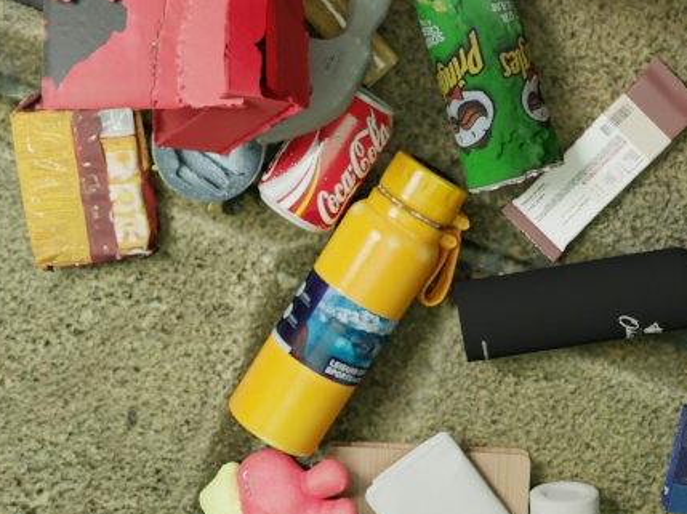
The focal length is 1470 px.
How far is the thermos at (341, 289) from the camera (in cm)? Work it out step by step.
Opposite edges: (447, 179), (269, 448)
Actual span across the view ≈ 24.0 cm
Apparent span = √((447 − 269)² + (448 − 179)²) = 323 px
Distance from the camera = focal length × actual span / apparent span = 1470 × 24.0 / 323 = 109.2 cm
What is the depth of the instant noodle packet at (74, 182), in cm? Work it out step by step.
Opposite edges: (38, 95), (38, 267)
Actual span across the view ≈ 12.9 cm
Apparent span = 267 − 95 = 172 px
Distance from the camera = focal length × actual span / apparent span = 1470 × 12.9 / 172 = 110.2 cm
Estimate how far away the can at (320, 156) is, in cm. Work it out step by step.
Opposite edges: (370, 92), (285, 219)
Actual span across the view ≈ 11.1 cm
Apparent span = √((370 − 285)² + (219 − 92)²) = 153 px
Distance from the camera = focal length × actual span / apparent span = 1470 × 11.1 / 153 = 106.6 cm
